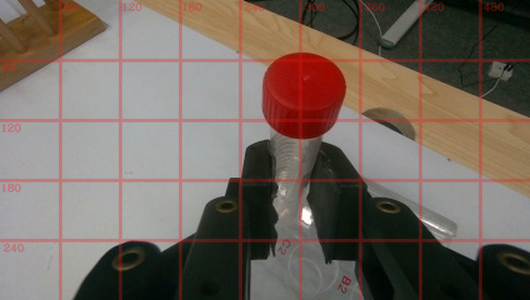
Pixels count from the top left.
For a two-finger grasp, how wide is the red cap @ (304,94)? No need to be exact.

about 16mm

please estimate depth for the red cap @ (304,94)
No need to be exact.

about 54mm

